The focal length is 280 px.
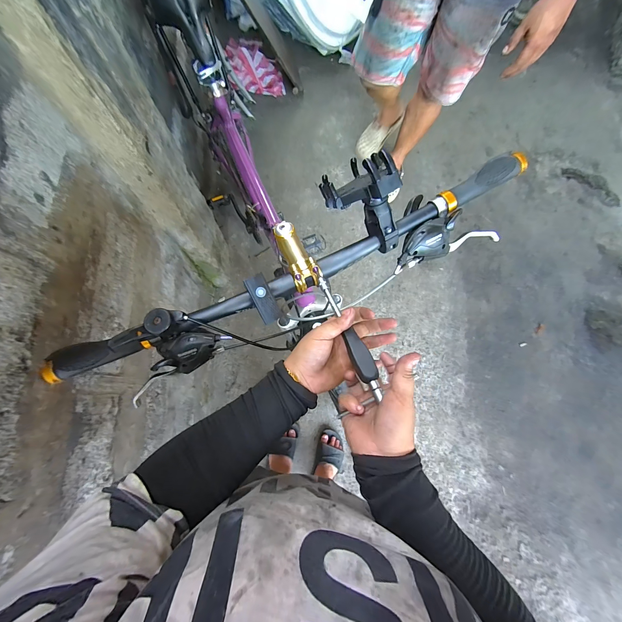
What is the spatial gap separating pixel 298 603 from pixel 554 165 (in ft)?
7.436

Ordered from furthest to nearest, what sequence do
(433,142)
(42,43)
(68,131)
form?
1. (433,142)
2. (68,131)
3. (42,43)

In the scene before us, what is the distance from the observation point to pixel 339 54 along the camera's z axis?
1.702m

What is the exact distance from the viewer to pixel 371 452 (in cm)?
28.0

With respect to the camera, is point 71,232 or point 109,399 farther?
point 109,399

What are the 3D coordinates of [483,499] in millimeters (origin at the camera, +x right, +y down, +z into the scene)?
(731, 800, 1177)

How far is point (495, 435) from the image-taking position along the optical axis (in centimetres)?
121.6

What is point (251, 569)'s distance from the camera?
183 millimetres

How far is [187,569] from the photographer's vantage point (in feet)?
0.597

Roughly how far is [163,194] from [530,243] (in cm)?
171.8

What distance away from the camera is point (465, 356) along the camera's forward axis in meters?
1.299

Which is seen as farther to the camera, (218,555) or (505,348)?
(505,348)

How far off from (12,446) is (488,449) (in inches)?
59.11

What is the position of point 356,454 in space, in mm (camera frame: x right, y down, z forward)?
(48, 148, 287)

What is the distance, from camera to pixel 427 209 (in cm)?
39.6

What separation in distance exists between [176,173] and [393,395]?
2.776 ft

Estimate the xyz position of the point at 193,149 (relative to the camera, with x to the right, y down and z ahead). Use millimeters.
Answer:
(-497, -686, 1177)

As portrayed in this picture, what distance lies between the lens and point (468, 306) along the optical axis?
1369 mm

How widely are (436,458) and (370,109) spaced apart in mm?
1887

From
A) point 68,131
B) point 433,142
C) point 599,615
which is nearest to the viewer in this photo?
point 68,131

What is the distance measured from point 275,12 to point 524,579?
2.945 metres

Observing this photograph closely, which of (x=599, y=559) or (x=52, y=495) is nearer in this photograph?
(x=52, y=495)

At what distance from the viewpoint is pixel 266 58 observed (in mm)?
1603
